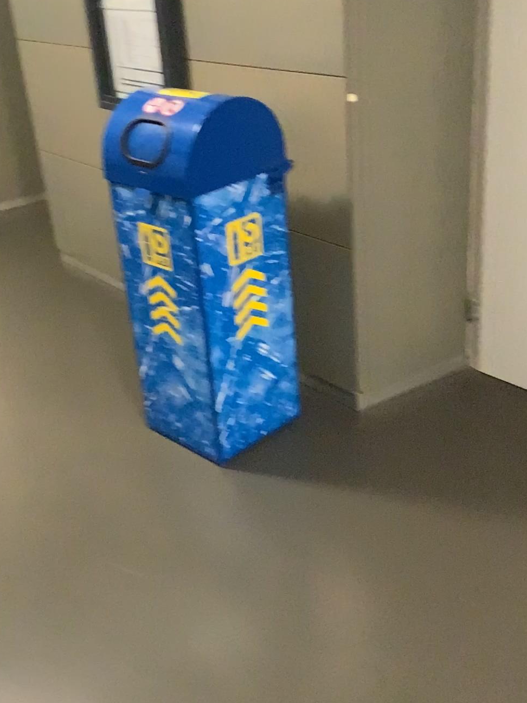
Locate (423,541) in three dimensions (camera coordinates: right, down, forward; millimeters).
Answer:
(414, 490, 2284)

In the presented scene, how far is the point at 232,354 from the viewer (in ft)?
8.30

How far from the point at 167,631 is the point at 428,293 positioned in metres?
1.37

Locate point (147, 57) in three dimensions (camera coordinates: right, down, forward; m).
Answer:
(-0.43, -1.09, 3.12)

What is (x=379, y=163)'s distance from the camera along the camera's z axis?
2507 mm

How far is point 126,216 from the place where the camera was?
2.51 metres

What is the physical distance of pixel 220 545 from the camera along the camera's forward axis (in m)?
2.33

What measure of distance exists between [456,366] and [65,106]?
2076 millimetres

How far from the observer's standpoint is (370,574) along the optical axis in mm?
2189

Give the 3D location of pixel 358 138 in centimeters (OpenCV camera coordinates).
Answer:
(27, -61, 244)

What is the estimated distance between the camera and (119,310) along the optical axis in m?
3.78

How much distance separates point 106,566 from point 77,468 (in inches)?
19.3

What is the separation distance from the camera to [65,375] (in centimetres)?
325

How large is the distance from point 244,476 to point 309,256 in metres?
0.73

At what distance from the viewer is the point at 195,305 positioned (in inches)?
96.6

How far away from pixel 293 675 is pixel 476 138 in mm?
1683

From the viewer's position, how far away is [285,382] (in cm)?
272
